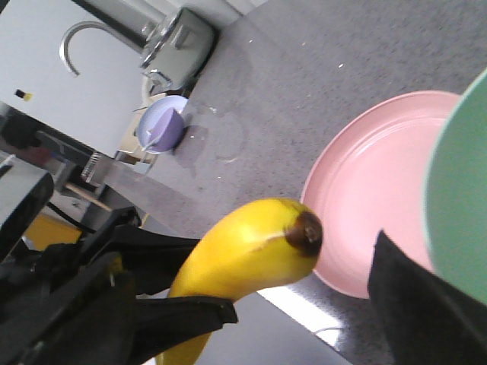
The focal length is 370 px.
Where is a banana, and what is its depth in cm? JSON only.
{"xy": [262, 246], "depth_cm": 15.4}
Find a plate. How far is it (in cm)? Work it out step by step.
Position in the image: (364, 182)
Edge pixels: (356, 296), (387, 100)
Size in the image = sqrt((387 - 356)^2 + (296 - 100)^2) = 198 px
Actual size: about 19.2 cm
Depth = focal length * actual size / size in the image = 370 * 19.2 / 198 = 35.9 cm
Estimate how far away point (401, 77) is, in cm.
41.7
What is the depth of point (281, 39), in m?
0.756
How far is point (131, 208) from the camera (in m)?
0.300
